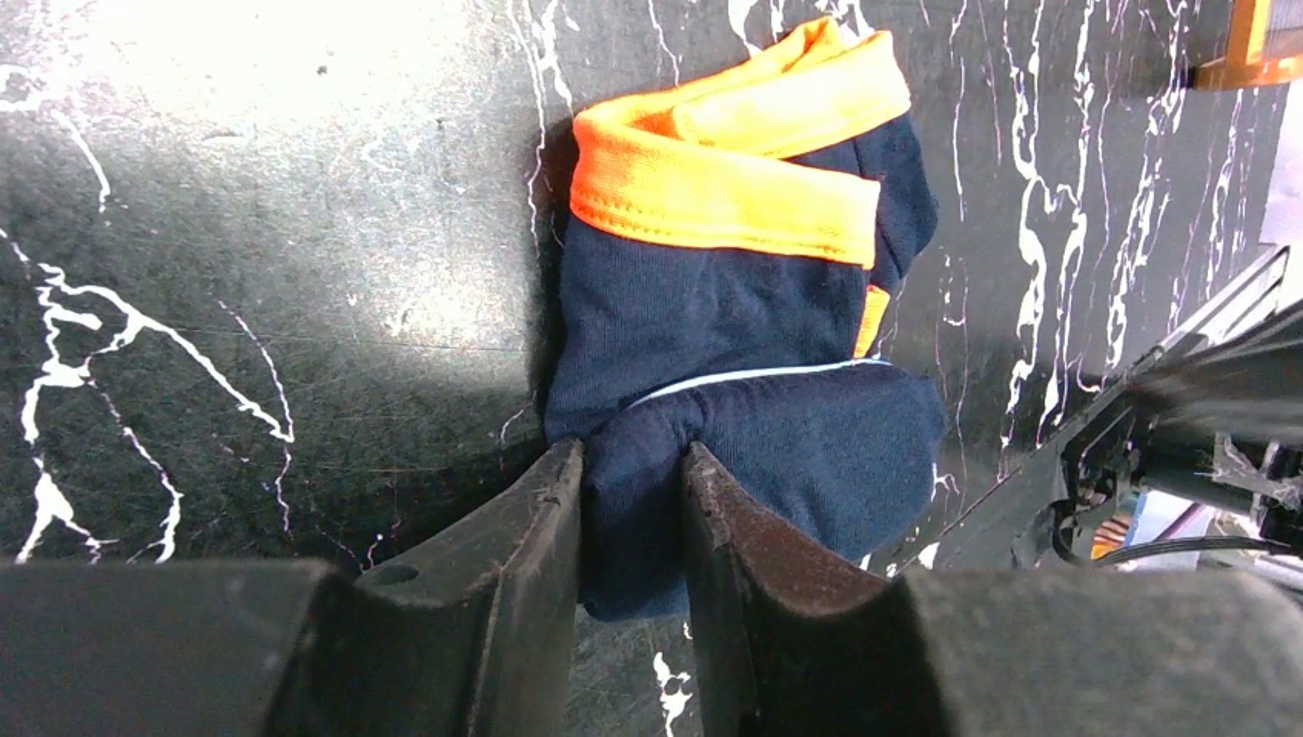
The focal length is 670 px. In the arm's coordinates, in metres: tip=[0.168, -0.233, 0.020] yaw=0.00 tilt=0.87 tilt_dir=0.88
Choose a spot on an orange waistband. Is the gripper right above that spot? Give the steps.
Orange waistband: at (722, 154)
Where the gripper would land: (628, 453)
Offset right in the image ~ 0.011 m
Offset up in the image ~ 0.064 m
Image right, in the arm's axes = (cos(yaw), sin(yaw)) = (cos(0.00), sin(0.00)) = (1.000, 0.000)
Image up, in the arm's axes = (-sin(yaw), cos(yaw)) = (0.000, 1.000)
Move = offset right * image right + offset up * image up = 0.011 * (1.000, 0.000) + 0.064 * (0.000, 1.000) = (0.011, 0.064) m
Goal = tip + move = (0.168, -0.233) + (0.011, 0.064) = (0.179, -0.169) m
Length of the move = sqrt(0.011**2 + 0.064**2) = 0.065 m
Lined up (within 0.02 m)? 0.065 >= 0.02, so no
